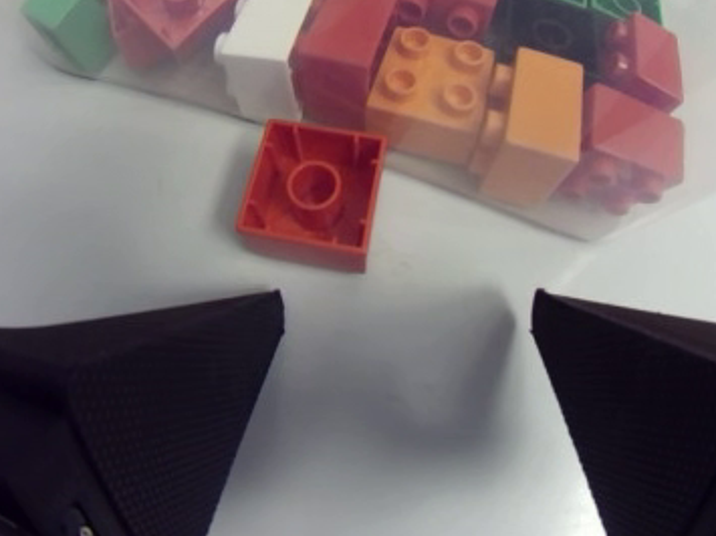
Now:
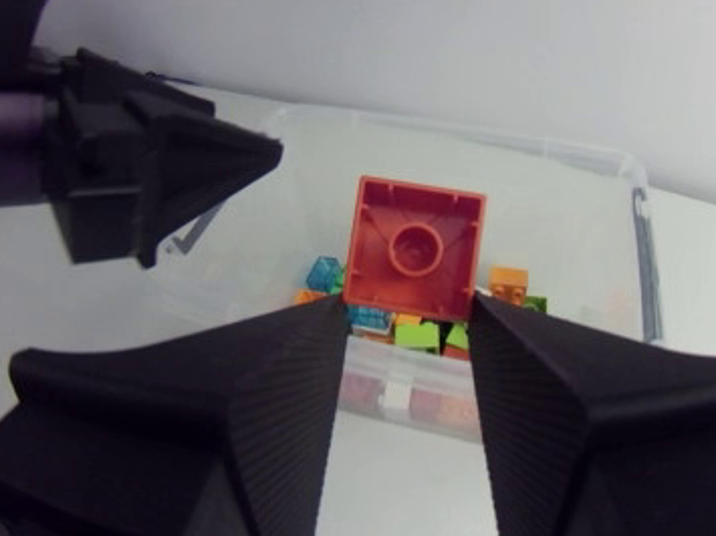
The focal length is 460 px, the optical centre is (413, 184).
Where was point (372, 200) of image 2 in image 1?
moved
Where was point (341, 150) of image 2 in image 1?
out of view
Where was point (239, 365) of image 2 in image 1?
on the gripper
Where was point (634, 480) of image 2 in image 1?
on the gripper
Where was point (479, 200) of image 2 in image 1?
moved
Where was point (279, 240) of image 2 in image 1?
out of view
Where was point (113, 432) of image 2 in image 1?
on the gripper
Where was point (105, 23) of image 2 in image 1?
out of view
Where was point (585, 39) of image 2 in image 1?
out of view
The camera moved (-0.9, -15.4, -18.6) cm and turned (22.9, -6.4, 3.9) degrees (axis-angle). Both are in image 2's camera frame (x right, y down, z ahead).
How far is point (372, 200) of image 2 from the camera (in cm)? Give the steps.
Same point in image 1: it moved, so can't triangulate
Depth by eye ≈ 11.4 cm
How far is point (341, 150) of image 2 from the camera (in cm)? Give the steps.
Same point in image 1: out of view, so can't triangulate
Depth by eye ≈ 36.0 cm
